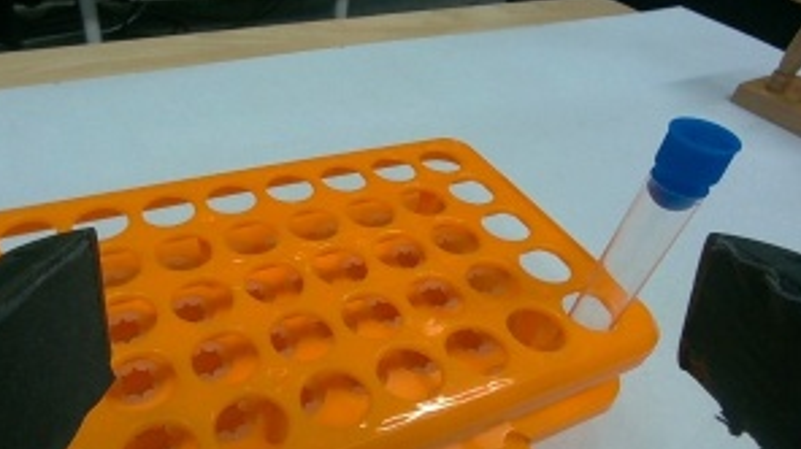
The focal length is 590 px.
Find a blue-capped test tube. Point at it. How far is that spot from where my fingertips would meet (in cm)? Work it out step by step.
Where the fingertips would meet: at (388, 269), depth ~ 11.4 cm
Blue-capped test tube: at (699, 150), depth ~ 13.8 cm
Ahead = object depth - fingertip depth = 13.8 - 11.4 = 2.4 cm
Right of the fingertips ~ 7.6 cm
Down from the fingertips ~ -2.7 cm
Distance = sqrt(ahead**2 + right**2 + down**2) = sqrt(2.4**2 + 7.6**2 + (-2.7)**2) = 8.4 cm
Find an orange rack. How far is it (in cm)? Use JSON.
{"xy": [353, 355], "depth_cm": 16.5}
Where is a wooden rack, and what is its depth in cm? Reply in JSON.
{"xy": [775, 96], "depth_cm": 41.9}
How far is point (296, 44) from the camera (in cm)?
48.6
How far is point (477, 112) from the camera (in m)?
0.385
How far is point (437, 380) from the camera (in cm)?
16.4
